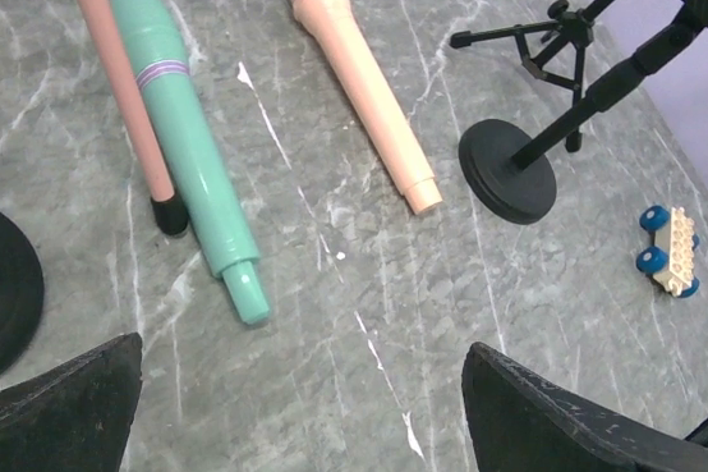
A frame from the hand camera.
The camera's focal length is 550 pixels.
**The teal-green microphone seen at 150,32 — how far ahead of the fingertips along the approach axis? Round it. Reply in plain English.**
The forward distance from the fingertips along the gripper's pointing direction to the teal-green microphone seen at 150,32 is 0.27 meters.

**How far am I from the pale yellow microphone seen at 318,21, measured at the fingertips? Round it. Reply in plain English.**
Straight-line range from the fingertips to the pale yellow microphone seen at 318,21: 0.39 meters.

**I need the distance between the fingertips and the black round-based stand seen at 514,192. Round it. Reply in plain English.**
The black round-based stand seen at 514,192 sits 0.41 meters from the gripper's fingertips.

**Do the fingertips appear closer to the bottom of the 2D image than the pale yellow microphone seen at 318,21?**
Yes.

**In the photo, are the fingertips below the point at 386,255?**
Yes.

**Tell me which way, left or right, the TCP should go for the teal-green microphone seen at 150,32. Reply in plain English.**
To line up with the teal-green microphone seen at 150,32, the gripper must shift left.

